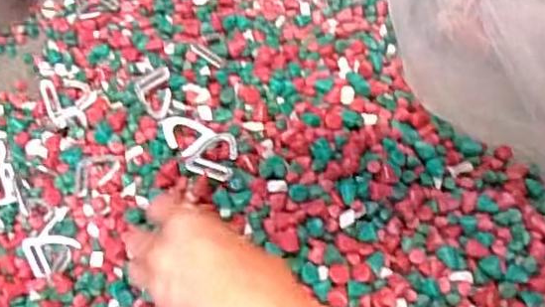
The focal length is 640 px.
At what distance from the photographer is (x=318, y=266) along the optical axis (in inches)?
17.79

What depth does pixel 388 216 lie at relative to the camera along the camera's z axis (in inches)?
19.09

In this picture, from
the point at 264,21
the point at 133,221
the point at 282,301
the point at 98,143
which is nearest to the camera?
the point at 282,301

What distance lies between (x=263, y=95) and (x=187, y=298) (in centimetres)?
24.2

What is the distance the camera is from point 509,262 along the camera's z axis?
1.592 ft

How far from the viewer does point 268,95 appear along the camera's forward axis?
54.5cm

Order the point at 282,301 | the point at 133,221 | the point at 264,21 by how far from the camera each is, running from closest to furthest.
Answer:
1. the point at 282,301
2. the point at 133,221
3. the point at 264,21

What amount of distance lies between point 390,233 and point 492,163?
12.9 cm

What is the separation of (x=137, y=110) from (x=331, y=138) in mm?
161

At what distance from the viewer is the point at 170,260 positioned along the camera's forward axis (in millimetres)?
348

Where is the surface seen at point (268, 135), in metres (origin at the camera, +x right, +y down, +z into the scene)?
(-0.004, -0.015, 0.523)

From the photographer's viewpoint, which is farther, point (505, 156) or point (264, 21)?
point (264, 21)

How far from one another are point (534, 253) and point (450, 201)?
0.228 feet

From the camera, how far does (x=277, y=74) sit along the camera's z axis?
1.830 feet

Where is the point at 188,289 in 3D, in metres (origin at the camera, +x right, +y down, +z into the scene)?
(-0.045, 0.073, 0.342)

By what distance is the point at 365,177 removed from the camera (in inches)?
19.77

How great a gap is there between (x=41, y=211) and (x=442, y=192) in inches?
12.71

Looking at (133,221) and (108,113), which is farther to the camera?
(108,113)

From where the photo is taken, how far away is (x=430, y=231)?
49.2cm

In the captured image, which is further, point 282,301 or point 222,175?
point 222,175

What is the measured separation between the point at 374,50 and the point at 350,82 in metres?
0.064

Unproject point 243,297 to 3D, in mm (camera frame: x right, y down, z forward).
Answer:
(-15, 73, 324)

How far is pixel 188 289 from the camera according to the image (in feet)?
1.121
